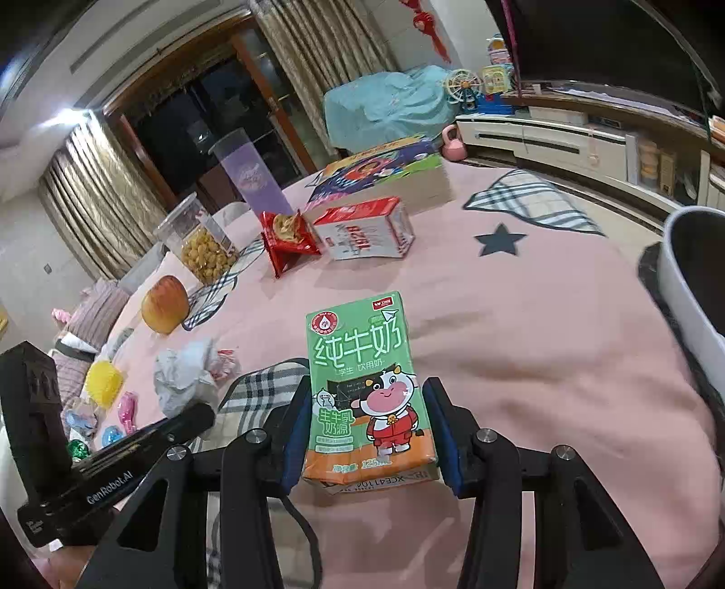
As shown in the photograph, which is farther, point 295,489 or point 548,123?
point 548,123

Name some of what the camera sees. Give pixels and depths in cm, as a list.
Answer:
- green milk carton (367,389): 10.0 cm
- book box (385,172): 30.7 cm

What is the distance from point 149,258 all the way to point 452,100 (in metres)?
2.615

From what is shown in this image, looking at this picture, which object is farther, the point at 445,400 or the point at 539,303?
the point at 539,303

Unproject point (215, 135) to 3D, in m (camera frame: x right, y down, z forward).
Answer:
(-1.890, -2.174, 2.556)

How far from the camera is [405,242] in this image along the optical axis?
0.803 ft

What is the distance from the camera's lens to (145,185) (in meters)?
1.663

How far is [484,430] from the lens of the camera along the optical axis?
7.4cm

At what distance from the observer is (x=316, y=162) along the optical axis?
242.1 centimetres

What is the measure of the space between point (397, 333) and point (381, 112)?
1940 mm

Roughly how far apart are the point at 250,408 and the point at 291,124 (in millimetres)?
2702

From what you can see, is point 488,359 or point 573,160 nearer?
point 488,359

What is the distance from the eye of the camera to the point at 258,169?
0.390 metres

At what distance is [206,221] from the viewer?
15.45 inches

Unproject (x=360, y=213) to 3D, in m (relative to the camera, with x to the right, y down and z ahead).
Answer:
(-0.008, -0.087, 0.238)

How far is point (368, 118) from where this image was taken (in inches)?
62.12

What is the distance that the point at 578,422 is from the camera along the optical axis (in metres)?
0.097

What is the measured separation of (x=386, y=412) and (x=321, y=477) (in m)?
0.033
